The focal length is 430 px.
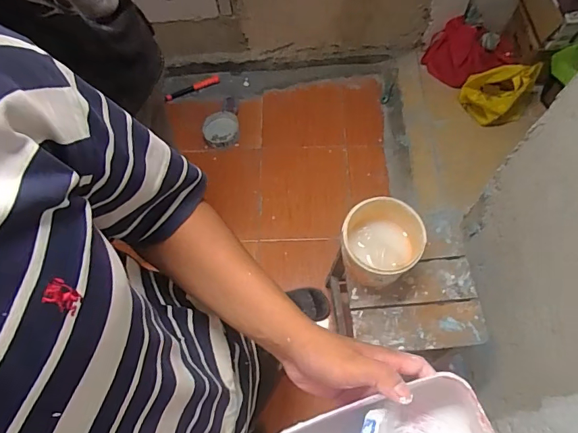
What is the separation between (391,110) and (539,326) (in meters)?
1.084

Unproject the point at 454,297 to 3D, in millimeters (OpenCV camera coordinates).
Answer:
(380, 187, 984)

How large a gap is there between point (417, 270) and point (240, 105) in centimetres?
110.3

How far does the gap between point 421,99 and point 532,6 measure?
0.522 meters

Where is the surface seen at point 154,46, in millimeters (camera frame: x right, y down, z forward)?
(-297, -374, 946)

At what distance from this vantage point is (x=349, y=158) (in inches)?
66.35

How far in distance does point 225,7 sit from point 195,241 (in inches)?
54.77

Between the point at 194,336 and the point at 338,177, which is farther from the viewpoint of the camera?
the point at 338,177

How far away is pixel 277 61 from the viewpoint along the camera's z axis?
1.810 meters

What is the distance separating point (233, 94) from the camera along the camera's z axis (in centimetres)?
184.3

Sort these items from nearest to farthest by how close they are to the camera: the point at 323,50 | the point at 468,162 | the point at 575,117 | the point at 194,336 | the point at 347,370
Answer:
the point at 347,370 < the point at 194,336 < the point at 575,117 < the point at 468,162 < the point at 323,50

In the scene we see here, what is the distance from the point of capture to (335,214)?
63.68 inches

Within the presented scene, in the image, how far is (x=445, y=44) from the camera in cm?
178.2

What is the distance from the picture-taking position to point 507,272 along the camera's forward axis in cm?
109.0

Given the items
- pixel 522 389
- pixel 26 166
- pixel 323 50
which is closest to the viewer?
pixel 26 166

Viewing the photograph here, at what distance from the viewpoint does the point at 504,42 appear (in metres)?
1.725

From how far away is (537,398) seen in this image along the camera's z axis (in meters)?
0.959

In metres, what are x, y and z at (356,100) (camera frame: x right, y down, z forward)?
(0.284, -0.487, 1.793)

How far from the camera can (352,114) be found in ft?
5.783

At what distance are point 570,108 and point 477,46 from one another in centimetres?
99.7

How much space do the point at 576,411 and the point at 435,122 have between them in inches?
45.88

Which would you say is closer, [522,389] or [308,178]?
[522,389]
